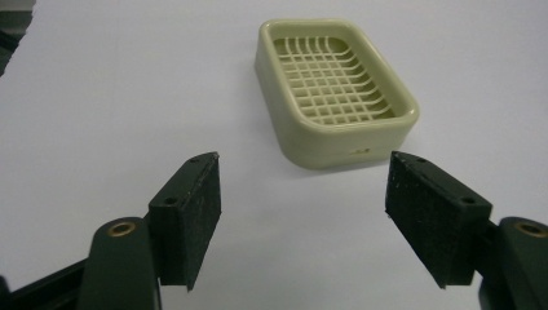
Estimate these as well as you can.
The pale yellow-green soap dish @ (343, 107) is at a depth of 0.19 meters.
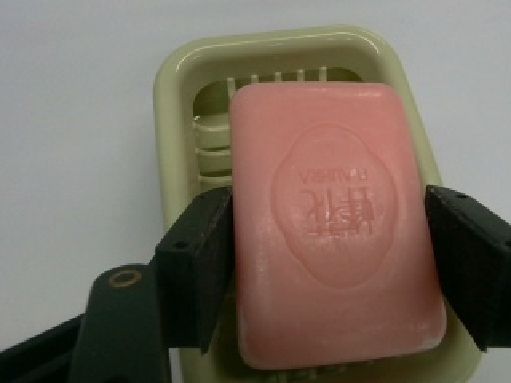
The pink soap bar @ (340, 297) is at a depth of 0.08 meters.
